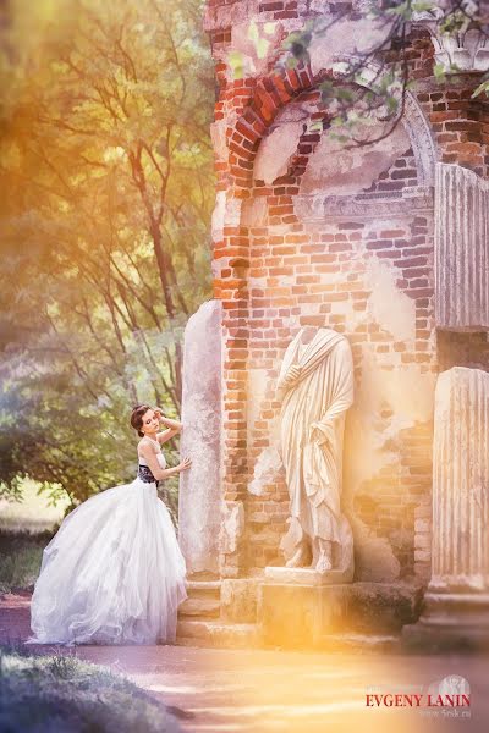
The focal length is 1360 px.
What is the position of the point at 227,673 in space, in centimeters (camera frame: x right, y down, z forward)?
(-12, 220, 971)

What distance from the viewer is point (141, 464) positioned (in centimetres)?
1182

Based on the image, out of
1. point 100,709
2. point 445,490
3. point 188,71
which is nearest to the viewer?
point 100,709

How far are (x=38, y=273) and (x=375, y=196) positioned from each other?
8.08 m

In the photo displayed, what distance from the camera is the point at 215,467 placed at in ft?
38.9

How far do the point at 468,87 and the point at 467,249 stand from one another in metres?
1.32

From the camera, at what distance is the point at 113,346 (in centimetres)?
1948

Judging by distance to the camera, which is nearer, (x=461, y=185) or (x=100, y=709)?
(x=100, y=709)

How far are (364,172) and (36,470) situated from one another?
9141mm

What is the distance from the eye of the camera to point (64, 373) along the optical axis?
61.4ft

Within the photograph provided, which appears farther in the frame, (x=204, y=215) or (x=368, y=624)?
(x=204, y=215)

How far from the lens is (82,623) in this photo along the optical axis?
11203 mm

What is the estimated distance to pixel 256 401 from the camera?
1169 centimetres

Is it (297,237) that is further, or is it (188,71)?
(188,71)

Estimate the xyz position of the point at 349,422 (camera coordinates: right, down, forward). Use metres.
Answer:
(0.87, 0.46, 11.27)

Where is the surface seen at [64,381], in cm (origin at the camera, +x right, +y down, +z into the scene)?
(-248, 21, 1869)

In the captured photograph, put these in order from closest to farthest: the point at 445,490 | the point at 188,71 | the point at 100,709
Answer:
1. the point at 100,709
2. the point at 445,490
3. the point at 188,71

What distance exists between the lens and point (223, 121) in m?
11.9

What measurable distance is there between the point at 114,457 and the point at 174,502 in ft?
4.61

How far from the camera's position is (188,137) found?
59.3 ft

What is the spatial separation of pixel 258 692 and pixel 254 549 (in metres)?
2.73

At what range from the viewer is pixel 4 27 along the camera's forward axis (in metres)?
10.2

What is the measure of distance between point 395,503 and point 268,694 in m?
2.68
